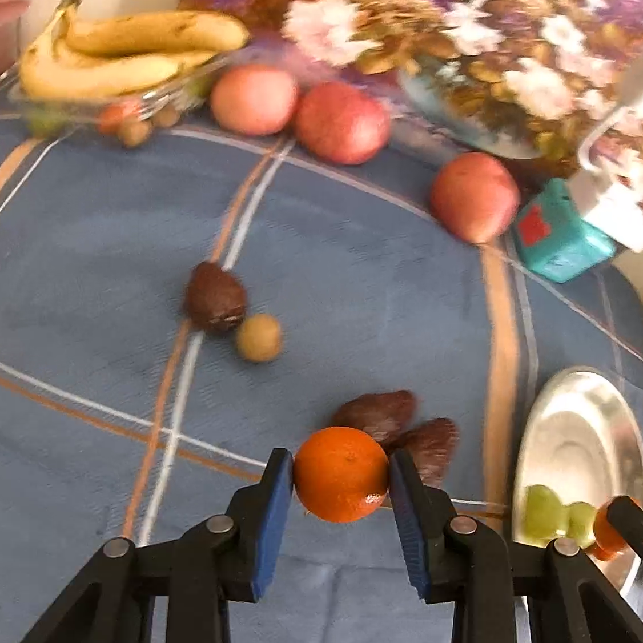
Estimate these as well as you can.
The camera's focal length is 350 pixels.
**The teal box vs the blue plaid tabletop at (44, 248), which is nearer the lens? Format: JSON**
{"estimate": "blue plaid tabletop"}

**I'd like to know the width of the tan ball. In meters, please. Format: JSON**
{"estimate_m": 0.025}

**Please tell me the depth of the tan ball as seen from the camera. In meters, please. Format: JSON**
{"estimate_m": 0.170}

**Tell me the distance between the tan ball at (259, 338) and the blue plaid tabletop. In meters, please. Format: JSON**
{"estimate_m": 0.161}

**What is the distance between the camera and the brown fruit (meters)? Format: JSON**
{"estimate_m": 0.164}

